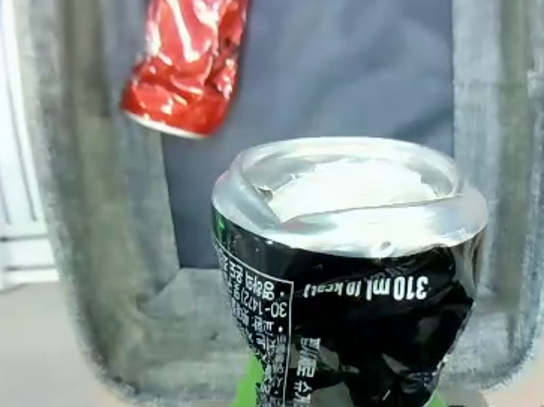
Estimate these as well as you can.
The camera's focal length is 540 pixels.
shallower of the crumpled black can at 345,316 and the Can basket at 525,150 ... The crumpled black can
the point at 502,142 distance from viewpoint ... 27 cm
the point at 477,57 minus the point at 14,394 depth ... -34 cm
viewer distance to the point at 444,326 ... 9 cm
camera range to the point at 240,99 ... 28 cm
